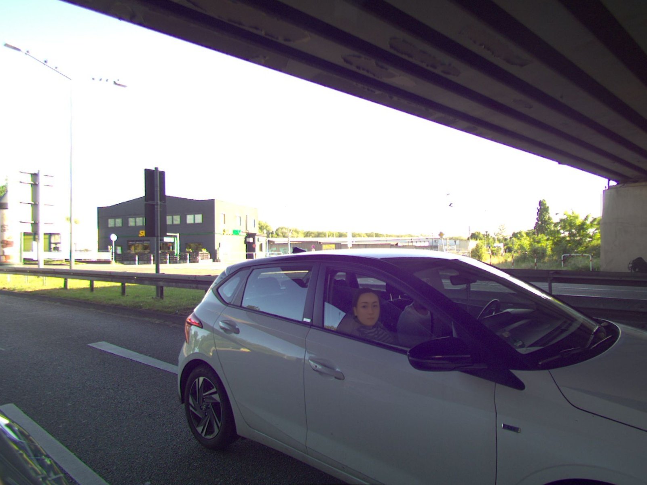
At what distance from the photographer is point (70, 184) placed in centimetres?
1976

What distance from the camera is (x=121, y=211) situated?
53.0 metres

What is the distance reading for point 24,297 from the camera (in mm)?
13599

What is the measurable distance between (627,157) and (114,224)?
54798 mm

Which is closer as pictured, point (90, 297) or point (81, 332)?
point (81, 332)

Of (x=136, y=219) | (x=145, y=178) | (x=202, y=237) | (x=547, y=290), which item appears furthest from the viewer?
(x=136, y=219)

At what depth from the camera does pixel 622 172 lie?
68.1ft

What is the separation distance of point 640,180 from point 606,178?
2.04 metres

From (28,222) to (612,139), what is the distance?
2636 centimetres

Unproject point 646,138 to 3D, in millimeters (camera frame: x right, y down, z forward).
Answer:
(10940, -3422, 13138)

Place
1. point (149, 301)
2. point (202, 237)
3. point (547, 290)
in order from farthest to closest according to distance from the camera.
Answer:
point (202, 237)
point (149, 301)
point (547, 290)

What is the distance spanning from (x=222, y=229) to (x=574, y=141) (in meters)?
41.2

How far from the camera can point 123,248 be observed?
52892 millimetres

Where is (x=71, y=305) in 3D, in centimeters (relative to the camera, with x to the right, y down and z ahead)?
(-684, 167, 1136)

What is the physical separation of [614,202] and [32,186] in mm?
30402

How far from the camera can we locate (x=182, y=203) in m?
49.7

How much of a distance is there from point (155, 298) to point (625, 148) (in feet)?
55.6

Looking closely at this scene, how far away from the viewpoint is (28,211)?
21.5m

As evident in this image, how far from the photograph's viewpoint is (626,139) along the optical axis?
15291mm

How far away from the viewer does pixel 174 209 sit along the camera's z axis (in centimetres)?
5045

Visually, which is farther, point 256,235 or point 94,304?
point 256,235

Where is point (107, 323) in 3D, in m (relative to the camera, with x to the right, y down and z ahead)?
(-4.47, 1.64, 8.61)

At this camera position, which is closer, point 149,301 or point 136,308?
point 136,308
